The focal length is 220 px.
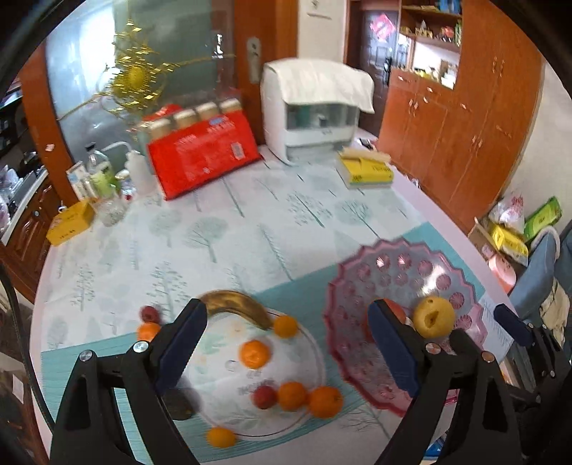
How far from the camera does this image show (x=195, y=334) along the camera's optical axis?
9.5cm

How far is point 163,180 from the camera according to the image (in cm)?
45.5

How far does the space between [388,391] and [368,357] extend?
6.2 centimetres

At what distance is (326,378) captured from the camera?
256mm

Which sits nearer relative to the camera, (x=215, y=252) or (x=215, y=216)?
(x=215, y=252)

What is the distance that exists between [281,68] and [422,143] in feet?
5.796

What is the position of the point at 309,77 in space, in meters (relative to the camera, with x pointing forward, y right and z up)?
(0.409, 0.058, 0.388)

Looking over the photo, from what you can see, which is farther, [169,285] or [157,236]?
[157,236]

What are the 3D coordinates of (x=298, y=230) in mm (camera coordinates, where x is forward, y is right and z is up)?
(432, 27, 23)

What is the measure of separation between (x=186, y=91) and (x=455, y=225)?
847 mm

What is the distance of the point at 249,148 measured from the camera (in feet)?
1.815

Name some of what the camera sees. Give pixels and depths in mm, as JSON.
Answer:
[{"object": "white appliance", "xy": [315, 111], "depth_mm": 492}, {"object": "small red fruit", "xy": [150, 314], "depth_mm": 283}, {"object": "browned banana", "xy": [236, 304], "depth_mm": 301}, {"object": "yellow box", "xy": [368, 172], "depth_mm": 498}, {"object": "white plate", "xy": [222, 361], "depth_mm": 269}, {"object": "red package", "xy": [204, 157], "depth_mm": 484}]

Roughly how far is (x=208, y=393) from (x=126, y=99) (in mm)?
729

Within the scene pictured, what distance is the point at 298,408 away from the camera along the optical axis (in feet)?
0.708

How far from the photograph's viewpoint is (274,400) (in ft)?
0.725

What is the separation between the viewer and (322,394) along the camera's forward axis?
21.4 cm

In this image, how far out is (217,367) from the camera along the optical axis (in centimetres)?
26.2

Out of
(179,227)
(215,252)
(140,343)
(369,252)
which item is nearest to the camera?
(140,343)
